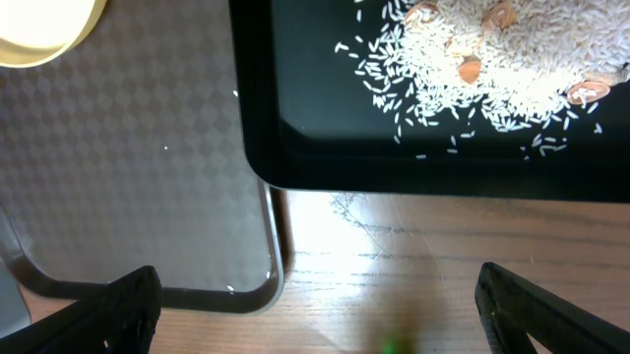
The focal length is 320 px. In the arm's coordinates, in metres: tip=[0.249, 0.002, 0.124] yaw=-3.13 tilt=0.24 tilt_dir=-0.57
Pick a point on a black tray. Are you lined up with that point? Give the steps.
Black tray: pixel (320, 146)
Spot straight below the gripper: (349, 177)
Error right in the image ≈ -0.023 m
Error up in the image ≈ 0.015 m
Image right, in the arm's axes = (cos(yaw), sin(yaw)) = (cos(-3.13), sin(-3.13)) = (-1.000, -0.012)
Image up, in the arm's axes = (-sin(yaw), cos(yaw)) = (0.012, -1.000)
Move = error right × image right + error up × image up = -0.023 × (-1.000, -0.012) + 0.015 × (0.012, -1.000) = (0.023, -0.015) m
Target = tip + move = (0.249, 0.002) + (0.023, -0.015) = (0.272, -0.013) m
Length of the move = √(0.023² + (-0.015)²) = 0.027 m
Lined up (within 0.02 m)? 0.027 ≥ 0.02, so no
